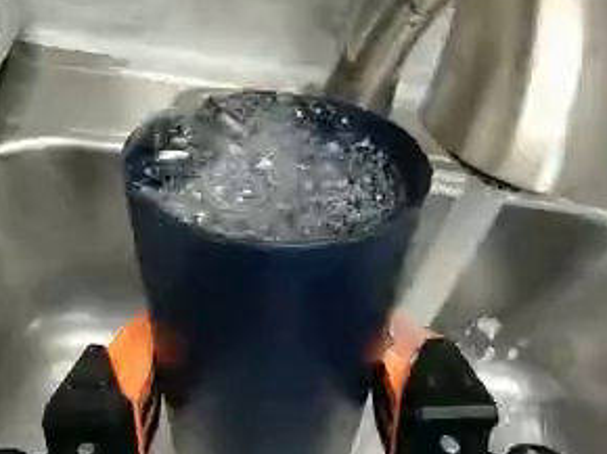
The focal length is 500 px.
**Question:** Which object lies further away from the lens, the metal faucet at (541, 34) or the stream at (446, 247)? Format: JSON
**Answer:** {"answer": "stream"}

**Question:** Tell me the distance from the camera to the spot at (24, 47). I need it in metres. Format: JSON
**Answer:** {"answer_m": 0.384}

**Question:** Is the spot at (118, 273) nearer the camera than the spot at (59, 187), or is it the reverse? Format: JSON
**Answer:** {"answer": "spot at (59, 187)"}

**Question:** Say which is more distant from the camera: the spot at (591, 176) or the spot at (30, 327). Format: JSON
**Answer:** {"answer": "spot at (30, 327)"}

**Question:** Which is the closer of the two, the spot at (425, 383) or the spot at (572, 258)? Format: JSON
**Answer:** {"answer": "spot at (425, 383)"}

